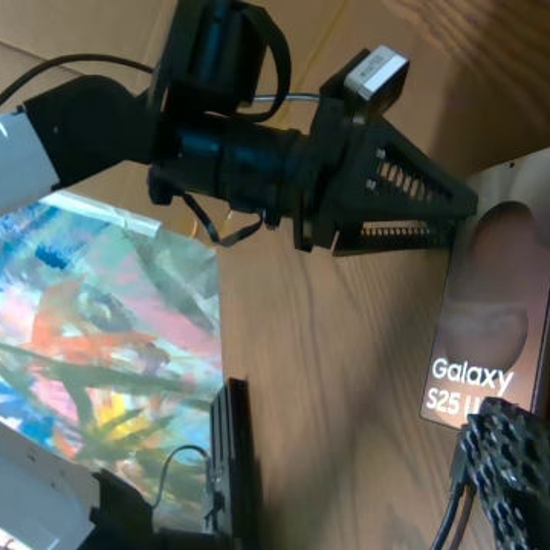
| left/right shift for the phone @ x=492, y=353 | 0.155 metres to the right |
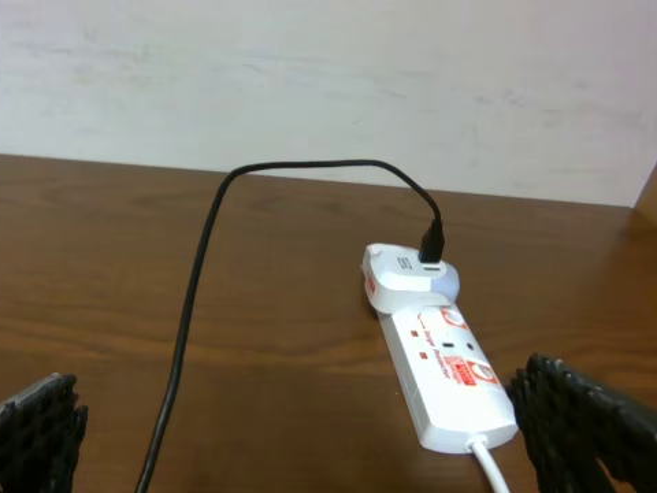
| left/right shift for the white adapter @ x=460, y=408 | 0.109 metres to the right |
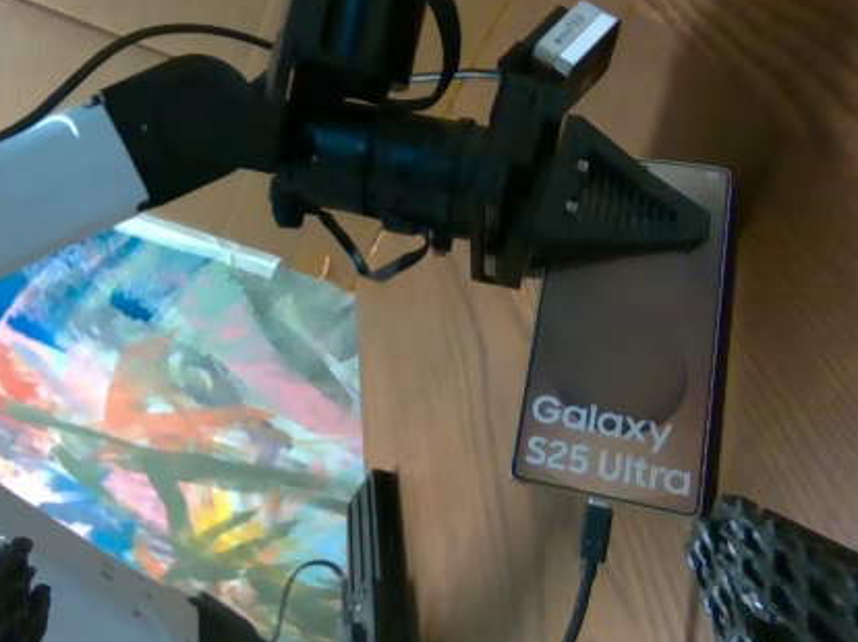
| left/right shift for the phone | 0.126 metres to the right |
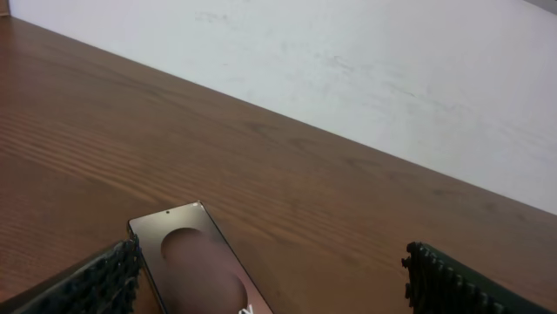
| left/right shift for the phone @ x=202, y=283 | 0.067 metres to the left |
